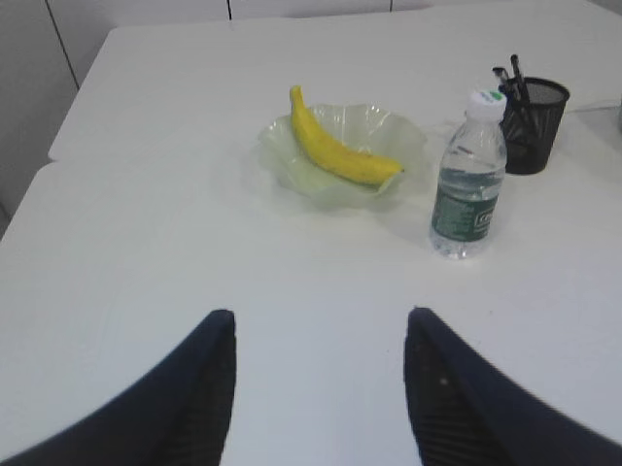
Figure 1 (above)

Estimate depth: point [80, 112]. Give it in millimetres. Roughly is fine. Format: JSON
{"value_mm": 803}

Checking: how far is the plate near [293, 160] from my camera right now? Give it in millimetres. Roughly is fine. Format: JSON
{"value_mm": 652}

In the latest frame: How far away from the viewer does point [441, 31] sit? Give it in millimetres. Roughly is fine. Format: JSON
{"value_mm": 1067}

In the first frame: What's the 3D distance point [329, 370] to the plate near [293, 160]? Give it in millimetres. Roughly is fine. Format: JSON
{"value_mm": 320}

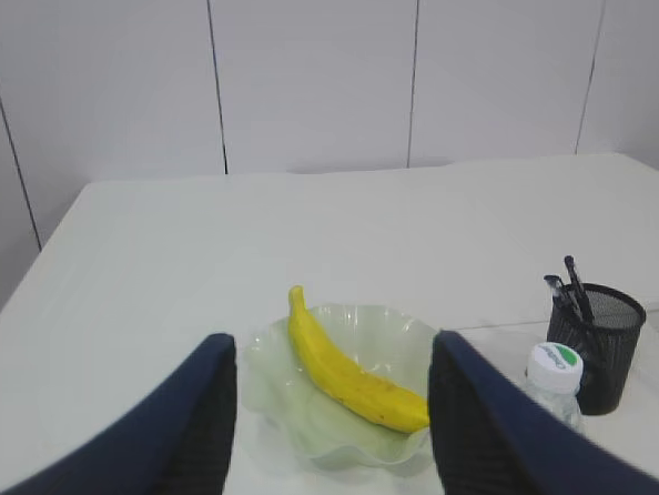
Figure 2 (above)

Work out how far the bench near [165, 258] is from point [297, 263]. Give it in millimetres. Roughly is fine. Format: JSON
{"value_mm": 202}

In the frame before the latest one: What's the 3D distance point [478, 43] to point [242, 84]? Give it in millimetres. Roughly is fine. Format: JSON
{"value_mm": 506}

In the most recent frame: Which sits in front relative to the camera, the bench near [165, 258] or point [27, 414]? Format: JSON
{"value": "point [27, 414]"}

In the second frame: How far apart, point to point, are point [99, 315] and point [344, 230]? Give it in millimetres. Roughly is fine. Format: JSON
{"value_mm": 407}

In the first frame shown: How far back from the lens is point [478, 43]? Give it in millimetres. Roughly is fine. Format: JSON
{"value_mm": 1006}

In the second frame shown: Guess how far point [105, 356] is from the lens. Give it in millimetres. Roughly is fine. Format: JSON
{"value_mm": 621}

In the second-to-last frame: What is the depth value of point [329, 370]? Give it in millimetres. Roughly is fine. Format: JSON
{"value_mm": 413}

